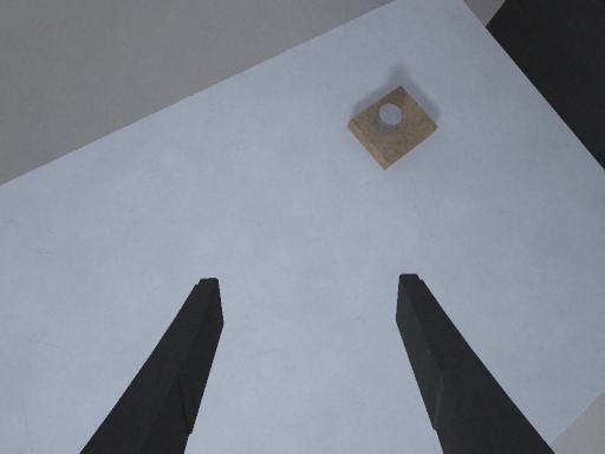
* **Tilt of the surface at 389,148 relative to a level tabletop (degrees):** 0 deg
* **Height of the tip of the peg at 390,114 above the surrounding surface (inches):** 1 inch
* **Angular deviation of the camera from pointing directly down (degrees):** 18 deg
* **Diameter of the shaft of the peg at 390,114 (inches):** 1 inch
